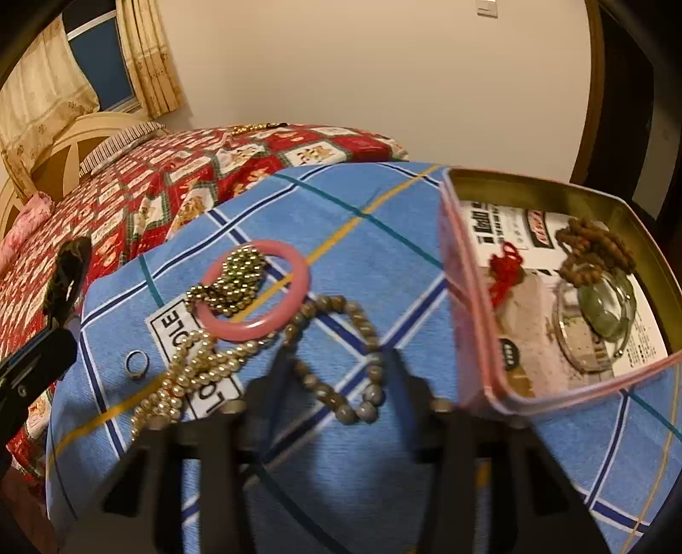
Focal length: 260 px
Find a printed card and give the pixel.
<171, 324>
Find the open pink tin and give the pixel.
<469, 298>
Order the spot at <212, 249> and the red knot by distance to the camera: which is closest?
red knot
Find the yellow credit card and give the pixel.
Yellow credit card not visible.
